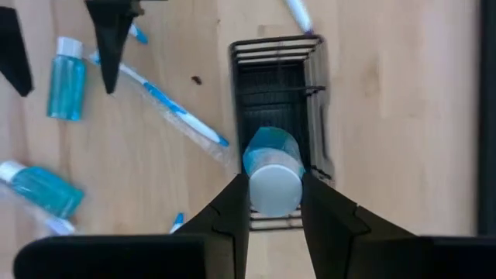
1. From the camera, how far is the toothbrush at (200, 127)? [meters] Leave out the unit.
0.287
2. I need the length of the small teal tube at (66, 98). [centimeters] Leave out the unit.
9.0
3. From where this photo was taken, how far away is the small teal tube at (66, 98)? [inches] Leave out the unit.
10.9
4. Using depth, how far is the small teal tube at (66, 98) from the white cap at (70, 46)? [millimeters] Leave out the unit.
57
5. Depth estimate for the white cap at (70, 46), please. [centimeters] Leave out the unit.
27.3
